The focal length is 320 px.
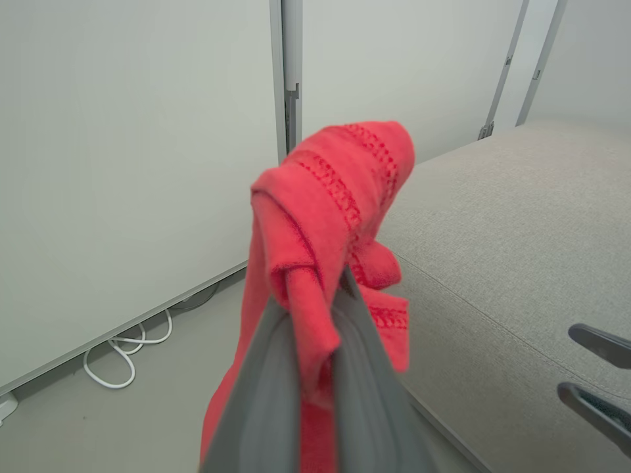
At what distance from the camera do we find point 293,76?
69.3 cm

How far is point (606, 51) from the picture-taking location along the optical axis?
1.018 m

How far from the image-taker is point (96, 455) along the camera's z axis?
57.4 centimetres

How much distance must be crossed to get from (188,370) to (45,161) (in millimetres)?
488

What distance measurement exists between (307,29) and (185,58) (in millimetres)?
269

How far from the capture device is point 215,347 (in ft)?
2.475

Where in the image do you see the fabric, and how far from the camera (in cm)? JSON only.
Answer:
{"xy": [336, 184], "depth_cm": 7.5}

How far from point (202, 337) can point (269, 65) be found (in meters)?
0.634

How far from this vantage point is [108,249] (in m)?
0.610

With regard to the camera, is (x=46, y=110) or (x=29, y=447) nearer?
(x=46, y=110)

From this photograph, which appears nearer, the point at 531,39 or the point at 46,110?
the point at 46,110

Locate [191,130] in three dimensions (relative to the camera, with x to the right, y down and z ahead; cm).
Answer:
(-23.6, -20.3, 60.7)

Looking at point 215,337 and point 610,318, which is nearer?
point 610,318

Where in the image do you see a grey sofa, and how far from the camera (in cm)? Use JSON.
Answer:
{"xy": [547, 216], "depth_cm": 51.2}

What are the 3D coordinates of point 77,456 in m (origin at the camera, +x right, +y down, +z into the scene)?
(-0.430, 0.399, 0.572)

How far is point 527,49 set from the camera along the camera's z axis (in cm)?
121.9

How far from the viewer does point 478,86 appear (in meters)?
1.218

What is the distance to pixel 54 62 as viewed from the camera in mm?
432

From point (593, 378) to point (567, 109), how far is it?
1.292m
